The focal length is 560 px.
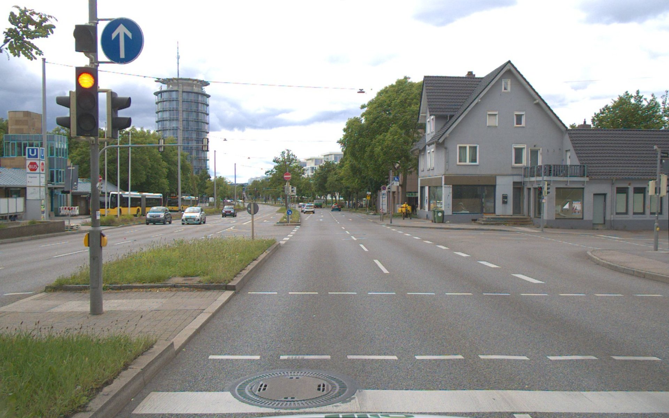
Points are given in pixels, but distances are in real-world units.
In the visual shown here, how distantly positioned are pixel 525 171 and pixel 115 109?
40473 millimetres

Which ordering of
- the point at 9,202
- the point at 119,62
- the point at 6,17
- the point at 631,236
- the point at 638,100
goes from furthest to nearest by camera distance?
1. the point at 638,100
2. the point at 631,236
3. the point at 9,202
4. the point at 119,62
5. the point at 6,17

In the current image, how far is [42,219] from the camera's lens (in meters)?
33.7

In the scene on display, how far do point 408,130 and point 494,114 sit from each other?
16540mm

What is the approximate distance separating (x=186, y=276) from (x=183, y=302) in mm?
2049

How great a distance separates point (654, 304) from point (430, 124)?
1619 inches

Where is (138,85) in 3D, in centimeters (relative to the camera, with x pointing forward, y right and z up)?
(772, -277, 157)

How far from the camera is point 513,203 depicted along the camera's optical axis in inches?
1738

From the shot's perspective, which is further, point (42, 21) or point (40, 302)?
point (40, 302)

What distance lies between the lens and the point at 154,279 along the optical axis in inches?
393

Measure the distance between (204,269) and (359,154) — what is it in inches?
2041

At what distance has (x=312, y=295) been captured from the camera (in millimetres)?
9659

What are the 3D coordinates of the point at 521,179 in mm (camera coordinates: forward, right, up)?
(44022, 14183, 1973)

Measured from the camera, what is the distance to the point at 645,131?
43472mm

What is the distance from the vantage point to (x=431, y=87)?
48331 mm

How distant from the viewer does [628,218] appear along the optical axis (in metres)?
40.3

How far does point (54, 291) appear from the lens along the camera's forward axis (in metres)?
9.48

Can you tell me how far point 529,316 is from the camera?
7929 millimetres

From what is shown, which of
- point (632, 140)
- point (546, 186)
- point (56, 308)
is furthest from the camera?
point (632, 140)

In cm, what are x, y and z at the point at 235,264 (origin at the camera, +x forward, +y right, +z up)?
(1171, -219, -117)

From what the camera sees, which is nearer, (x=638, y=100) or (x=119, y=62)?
(x=119, y=62)

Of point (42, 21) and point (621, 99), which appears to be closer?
point (42, 21)

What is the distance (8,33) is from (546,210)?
1589 inches
